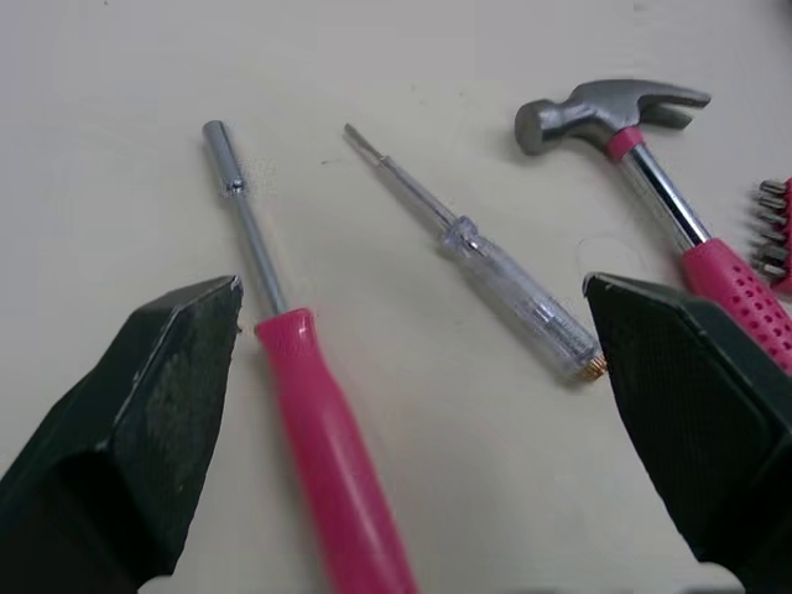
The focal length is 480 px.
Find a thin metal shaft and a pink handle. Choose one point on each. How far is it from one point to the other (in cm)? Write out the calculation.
Thin metal shaft: pixel (438, 210), depth ≈ 17.0 cm
Pink handle: pixel (359, 537), depth ≈ 11.2 cm
Offset across the image ≈ 9.0 cm
Depth offset = 17.0 - 11.2 = 5.8 cm
Distance = √(offset across the image² + depth offset²) = √(9.0² + 5.8²) = 10.7 cm
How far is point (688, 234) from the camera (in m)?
0.167
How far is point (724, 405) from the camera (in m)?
0.060
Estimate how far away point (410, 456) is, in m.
0.133
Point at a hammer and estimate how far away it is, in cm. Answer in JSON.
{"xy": [603, 111], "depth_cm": 18.3}
